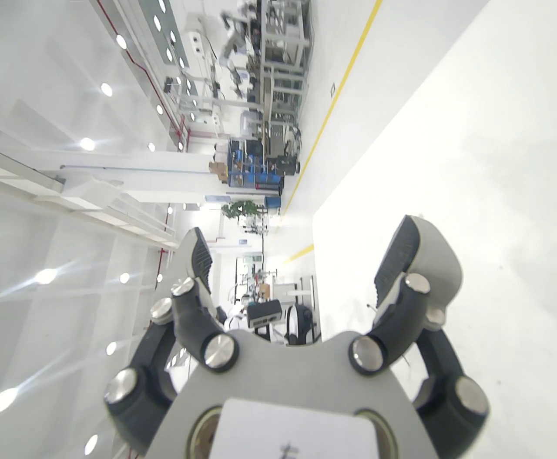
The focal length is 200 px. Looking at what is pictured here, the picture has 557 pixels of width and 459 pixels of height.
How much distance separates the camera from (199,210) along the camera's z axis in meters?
7.102

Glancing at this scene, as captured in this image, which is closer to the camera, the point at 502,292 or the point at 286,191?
the point at 502,292

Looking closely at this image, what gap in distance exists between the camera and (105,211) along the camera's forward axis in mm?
4741

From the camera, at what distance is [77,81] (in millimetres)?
3831

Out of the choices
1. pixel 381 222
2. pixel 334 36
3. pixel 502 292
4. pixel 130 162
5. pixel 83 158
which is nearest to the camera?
pixel 502 292

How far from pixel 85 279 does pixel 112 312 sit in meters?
1.125

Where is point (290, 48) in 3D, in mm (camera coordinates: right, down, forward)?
(-76, -2655, 3086)

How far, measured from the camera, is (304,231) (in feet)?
11.332

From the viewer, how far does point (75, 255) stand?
14.305 feet

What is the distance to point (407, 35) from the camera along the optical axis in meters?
1.229

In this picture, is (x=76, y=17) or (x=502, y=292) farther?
(x=76, y=17)

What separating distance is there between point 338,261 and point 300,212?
3235 millimetres

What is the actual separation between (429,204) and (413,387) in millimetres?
265

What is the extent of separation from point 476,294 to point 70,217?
6.876 metres

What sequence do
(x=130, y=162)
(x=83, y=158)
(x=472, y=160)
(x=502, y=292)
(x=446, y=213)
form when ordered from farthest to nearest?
(x=130, y=162) → (x=83, y=158) → (x=446, y=213) → (x=472, y=160) → (x=502, y=292)

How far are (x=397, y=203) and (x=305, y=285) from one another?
3212 mm

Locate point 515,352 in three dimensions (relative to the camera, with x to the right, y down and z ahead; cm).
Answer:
(20.1, 12.6, 17.5)

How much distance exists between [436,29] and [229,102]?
3909 millimetres

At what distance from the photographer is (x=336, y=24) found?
7.454 feet

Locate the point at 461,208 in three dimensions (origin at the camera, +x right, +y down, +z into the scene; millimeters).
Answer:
(196, -7, 228)

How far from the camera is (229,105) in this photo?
413.1 centimetres

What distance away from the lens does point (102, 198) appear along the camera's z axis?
445.8 centimetres

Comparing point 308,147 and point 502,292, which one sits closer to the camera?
point 502,292
